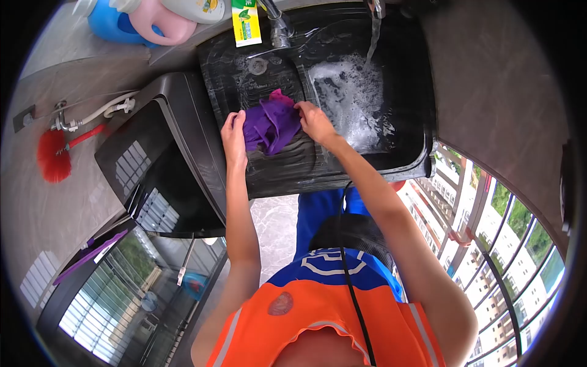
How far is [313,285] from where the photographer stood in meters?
0.25

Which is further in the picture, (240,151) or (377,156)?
(377,156)

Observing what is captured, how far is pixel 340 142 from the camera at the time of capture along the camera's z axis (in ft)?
1.37

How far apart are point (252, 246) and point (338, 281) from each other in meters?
0.24

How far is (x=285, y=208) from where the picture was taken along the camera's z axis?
62.63 inches

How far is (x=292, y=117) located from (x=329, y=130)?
12.8 cm

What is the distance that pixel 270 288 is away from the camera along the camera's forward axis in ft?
0.84

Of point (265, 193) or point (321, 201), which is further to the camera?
point (321, 201)

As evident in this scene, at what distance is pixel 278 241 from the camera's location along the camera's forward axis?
181.0cm

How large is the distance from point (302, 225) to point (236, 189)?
31.9 cm

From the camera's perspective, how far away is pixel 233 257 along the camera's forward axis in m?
0.39

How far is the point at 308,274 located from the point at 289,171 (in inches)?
14.40

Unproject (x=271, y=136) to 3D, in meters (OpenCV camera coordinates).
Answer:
(-0.042, -0.128, 0.471)

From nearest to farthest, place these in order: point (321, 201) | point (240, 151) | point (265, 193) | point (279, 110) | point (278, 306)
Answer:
point (278, 306)
point (240, 151)
point (279, 110)
point (265, 193)
point (321, 201)

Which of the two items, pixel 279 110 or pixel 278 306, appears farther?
pixel 279 110

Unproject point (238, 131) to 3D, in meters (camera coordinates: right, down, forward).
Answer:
(-0.101, -0.112, 0.364)

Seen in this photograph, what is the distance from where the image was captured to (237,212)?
39.3 centimetres

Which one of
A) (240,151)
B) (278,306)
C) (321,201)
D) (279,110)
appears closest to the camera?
(278,306)

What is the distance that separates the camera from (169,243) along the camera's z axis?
229.5cm

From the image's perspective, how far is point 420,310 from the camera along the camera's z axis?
151mm

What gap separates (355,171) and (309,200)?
1.183 feet

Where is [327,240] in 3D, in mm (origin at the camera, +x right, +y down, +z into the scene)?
(104, 139, 464)

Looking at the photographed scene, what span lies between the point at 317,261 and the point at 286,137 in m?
0.36
